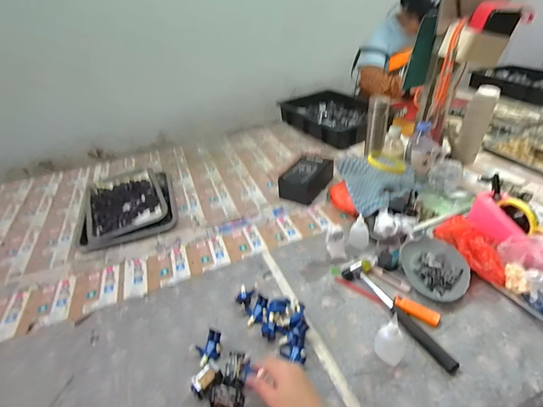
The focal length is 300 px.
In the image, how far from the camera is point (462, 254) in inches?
25.14

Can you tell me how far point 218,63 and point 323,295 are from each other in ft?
5.209

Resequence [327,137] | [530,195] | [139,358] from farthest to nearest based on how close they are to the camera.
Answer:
[327,137]
[530,195]
[139,358]

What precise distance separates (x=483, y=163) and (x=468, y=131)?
136mm

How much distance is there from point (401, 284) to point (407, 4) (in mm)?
1579

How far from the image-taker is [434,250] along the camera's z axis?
68.1 cm

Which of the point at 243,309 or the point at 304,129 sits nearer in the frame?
the point at 243,309

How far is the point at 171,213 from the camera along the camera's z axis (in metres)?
0.912

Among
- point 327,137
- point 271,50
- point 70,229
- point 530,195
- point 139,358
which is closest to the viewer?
point 139,358

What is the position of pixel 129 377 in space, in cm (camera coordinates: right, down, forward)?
(-24.6, 30.3, 52.8)

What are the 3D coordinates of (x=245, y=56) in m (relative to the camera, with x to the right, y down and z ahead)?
(-0.163, -0.932, 1.936)

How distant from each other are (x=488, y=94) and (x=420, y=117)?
211 millimetres

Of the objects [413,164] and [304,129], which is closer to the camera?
[413,164]

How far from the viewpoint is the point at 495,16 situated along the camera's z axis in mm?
708

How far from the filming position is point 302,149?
1.198 m

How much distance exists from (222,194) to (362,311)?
590 mm

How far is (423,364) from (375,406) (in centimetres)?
11.1

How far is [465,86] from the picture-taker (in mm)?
1837

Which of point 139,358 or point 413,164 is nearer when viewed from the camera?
point 139,358

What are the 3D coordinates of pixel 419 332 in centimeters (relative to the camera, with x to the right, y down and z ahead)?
(25.6, 22.2, 52.6)

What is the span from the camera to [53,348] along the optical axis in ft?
1.973

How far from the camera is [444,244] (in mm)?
683

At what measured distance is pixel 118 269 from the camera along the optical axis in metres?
0.766
